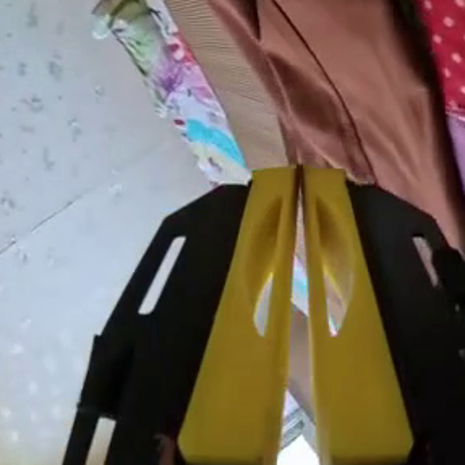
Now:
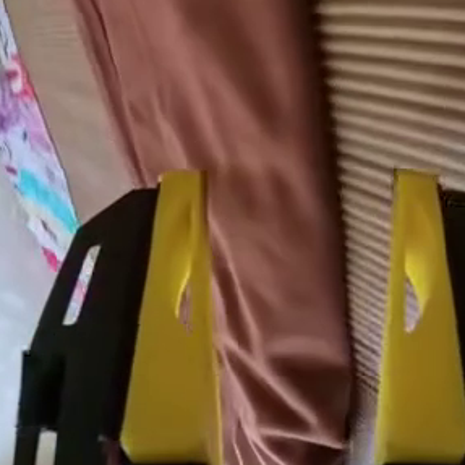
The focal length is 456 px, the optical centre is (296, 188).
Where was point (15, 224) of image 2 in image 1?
[187, 164]
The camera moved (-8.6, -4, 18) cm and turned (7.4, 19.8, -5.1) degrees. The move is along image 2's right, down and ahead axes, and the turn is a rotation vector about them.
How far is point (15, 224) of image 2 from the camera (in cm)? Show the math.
Match in image 1: (187, 164)
Lens distortion: too large to triangulate
Depth ~ 102.3 cm
